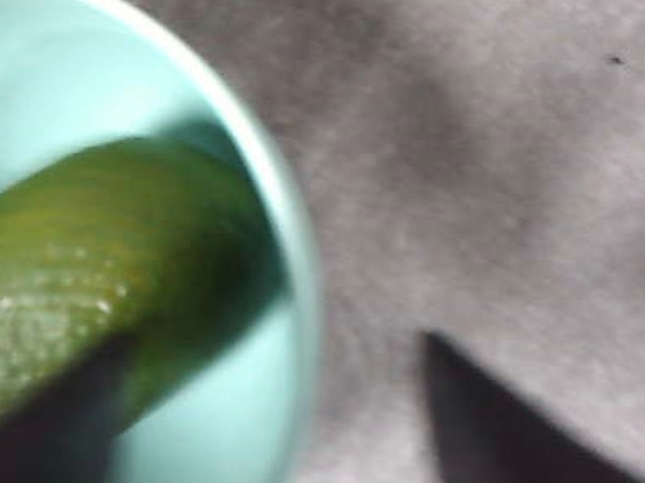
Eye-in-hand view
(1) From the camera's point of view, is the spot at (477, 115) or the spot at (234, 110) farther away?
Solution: The spot at (477, 115)
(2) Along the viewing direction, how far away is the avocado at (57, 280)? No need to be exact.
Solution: 0.12 m
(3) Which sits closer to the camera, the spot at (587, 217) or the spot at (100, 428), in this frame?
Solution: The spot at (100, 428)
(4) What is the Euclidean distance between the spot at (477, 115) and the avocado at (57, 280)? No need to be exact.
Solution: 0.09 m
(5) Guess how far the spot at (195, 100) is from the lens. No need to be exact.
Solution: 0.15 m
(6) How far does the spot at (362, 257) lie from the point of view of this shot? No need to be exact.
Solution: 0.16 m
